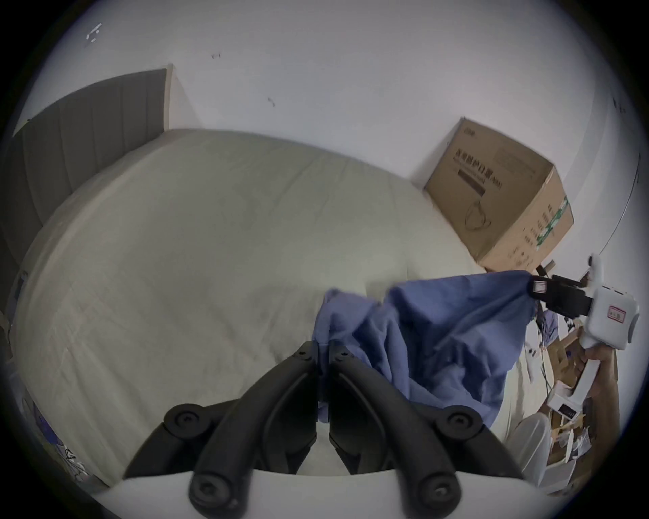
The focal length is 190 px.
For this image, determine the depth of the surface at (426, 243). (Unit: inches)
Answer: 20.2 inches
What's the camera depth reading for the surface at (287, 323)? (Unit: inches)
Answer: 9.7 inches
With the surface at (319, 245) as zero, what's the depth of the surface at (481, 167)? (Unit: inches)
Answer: 8.6 inches
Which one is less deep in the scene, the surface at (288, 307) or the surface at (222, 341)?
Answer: the surface at (222, 341)
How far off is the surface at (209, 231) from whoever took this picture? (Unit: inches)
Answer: 11.9 inches
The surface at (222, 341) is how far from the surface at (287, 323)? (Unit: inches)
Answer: 3.5 inches
